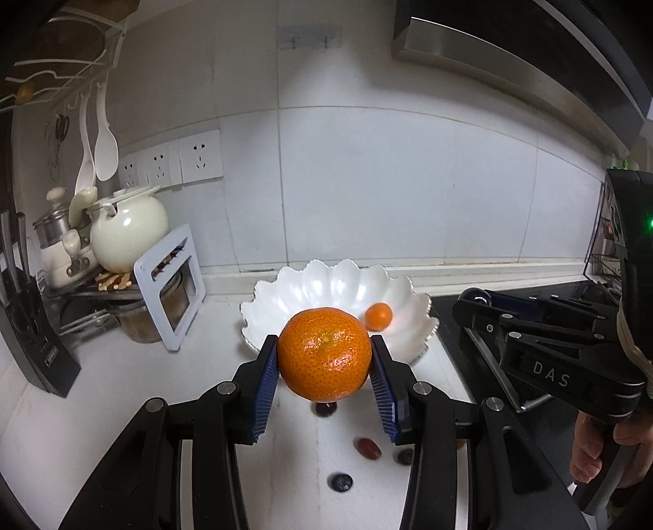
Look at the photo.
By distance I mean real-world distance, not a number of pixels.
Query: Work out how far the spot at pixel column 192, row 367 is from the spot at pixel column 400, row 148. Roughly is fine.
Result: Close to 51 centimeters.
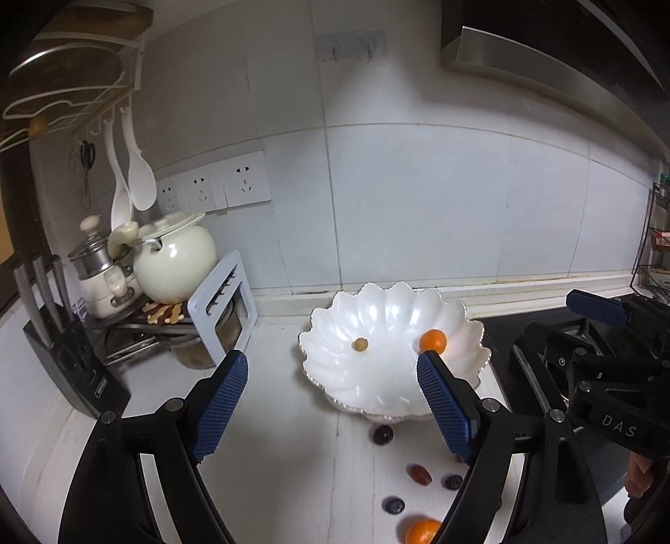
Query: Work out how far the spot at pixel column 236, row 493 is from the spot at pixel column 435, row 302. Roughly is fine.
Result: Close to 44 centimeters.
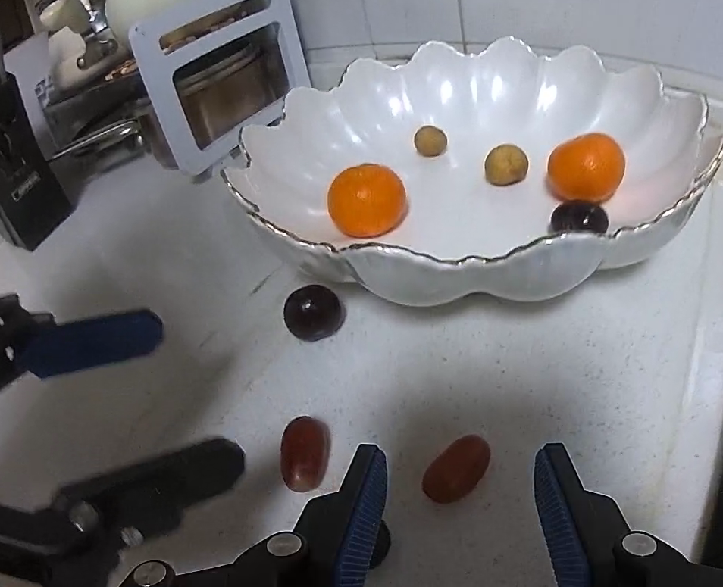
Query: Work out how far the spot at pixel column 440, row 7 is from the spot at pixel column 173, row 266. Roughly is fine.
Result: Close to 32 centimeters.
